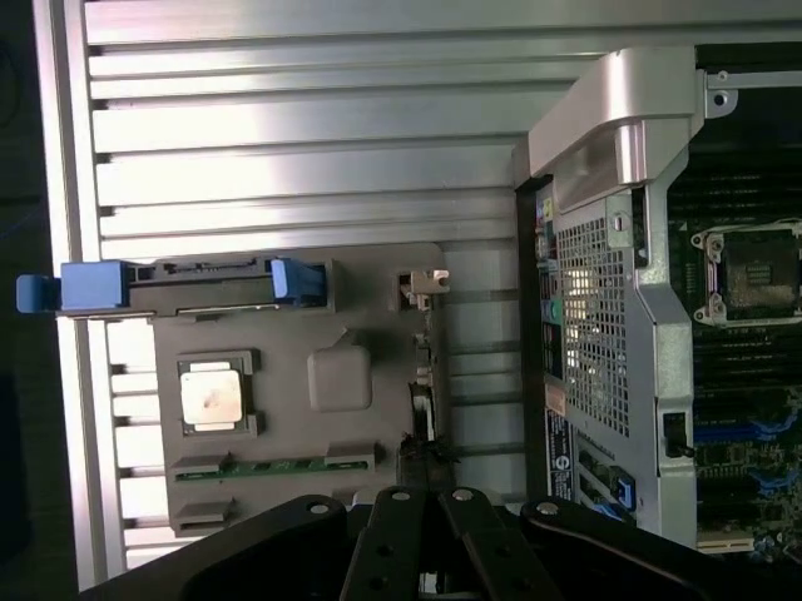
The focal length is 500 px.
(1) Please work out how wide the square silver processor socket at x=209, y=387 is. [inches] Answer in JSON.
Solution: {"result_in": 1.7}
